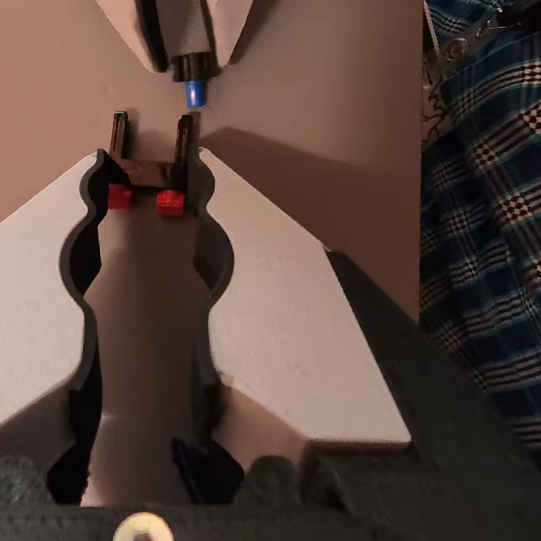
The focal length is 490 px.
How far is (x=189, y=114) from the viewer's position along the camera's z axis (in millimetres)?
148

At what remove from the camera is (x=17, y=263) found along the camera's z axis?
8.3 cm

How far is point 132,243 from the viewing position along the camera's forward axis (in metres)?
0.149

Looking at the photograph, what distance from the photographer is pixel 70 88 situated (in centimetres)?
14.6

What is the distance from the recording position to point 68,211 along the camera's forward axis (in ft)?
0.316

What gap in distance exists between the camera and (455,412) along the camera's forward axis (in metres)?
0.077

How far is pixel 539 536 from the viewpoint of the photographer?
0.220ft

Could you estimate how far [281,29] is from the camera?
15.2 centimetres
